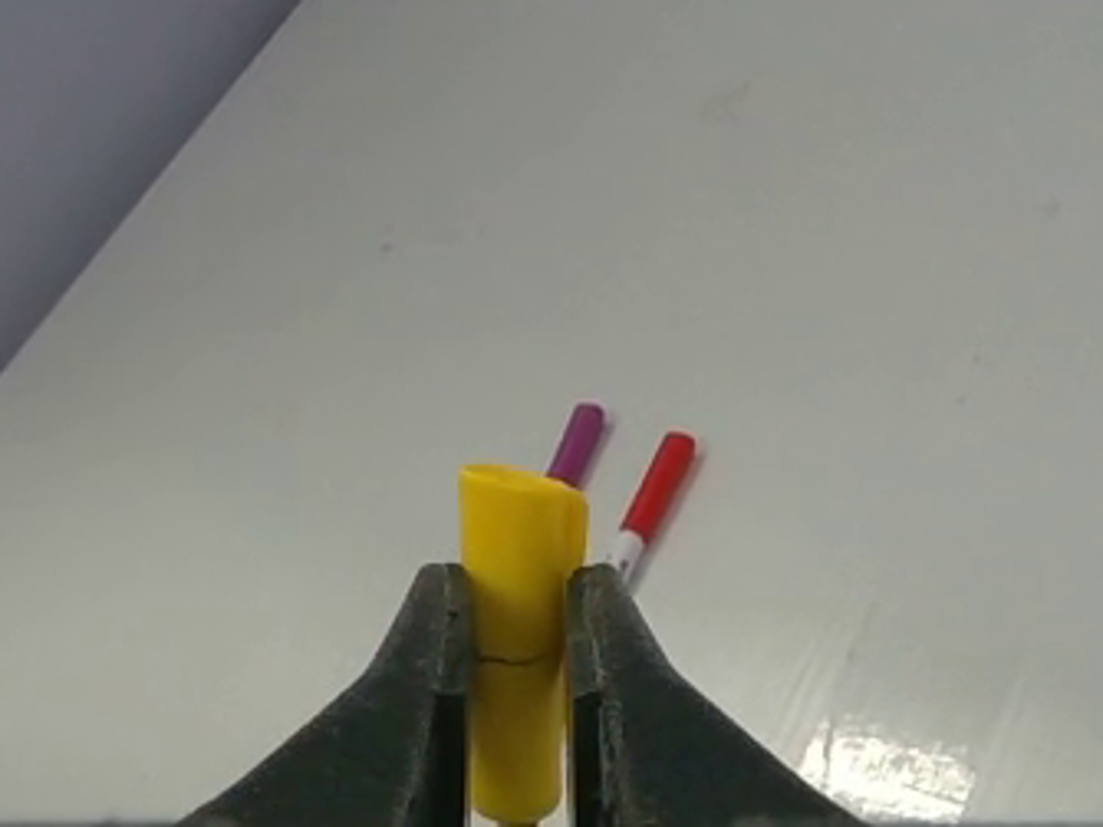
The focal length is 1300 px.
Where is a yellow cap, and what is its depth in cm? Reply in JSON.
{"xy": [521, 522], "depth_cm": 14.2}
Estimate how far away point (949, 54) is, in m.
0.527
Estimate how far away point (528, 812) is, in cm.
15.0
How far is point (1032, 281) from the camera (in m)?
0.438
